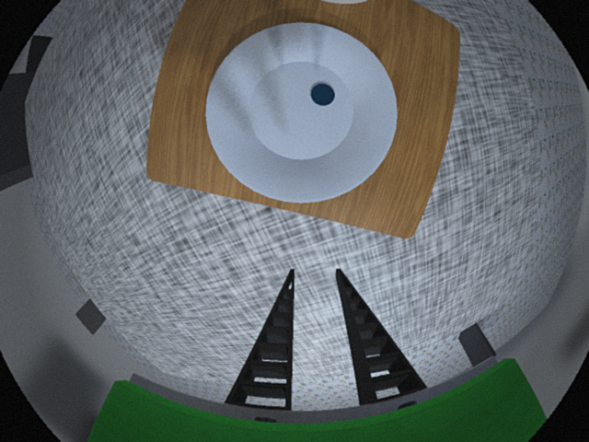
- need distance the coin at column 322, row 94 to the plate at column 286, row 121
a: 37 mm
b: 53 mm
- a: 37 mm
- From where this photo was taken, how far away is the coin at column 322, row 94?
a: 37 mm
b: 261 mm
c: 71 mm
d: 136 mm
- d: 136 mm
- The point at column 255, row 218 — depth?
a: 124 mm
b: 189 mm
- b: 189 mm
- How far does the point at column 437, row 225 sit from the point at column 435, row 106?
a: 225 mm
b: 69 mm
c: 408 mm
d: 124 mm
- d: 124 mm
